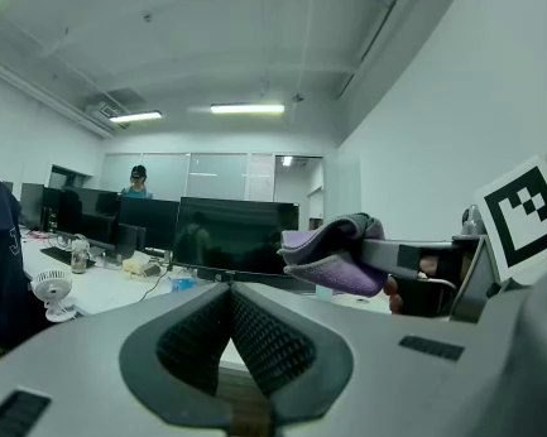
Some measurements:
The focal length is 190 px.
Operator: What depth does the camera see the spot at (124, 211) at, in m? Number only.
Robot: 1.26
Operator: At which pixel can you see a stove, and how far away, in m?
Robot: Can't see any stove
